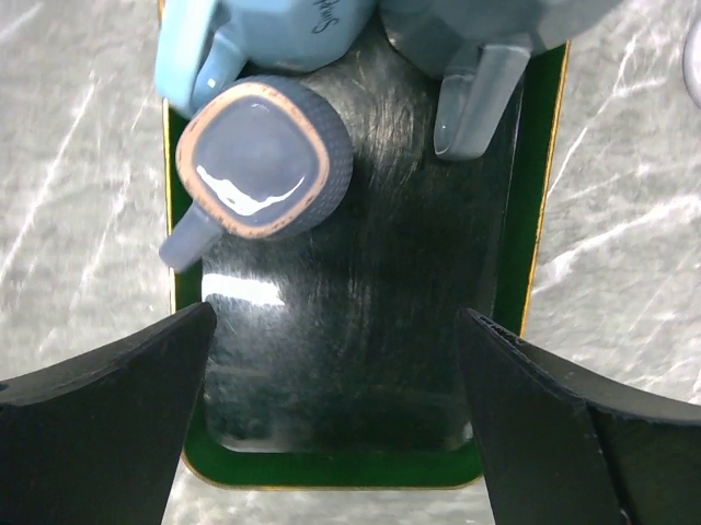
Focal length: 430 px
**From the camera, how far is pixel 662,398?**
From where the picture was taken, pixel 662,398 is about 76 mm away.

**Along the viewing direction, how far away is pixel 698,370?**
Pixel 698,370 lies at roughly 265 mm from the camera.

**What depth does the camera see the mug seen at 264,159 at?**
The mug seen at 264,159 lies at roughly 133 mm from the camera.

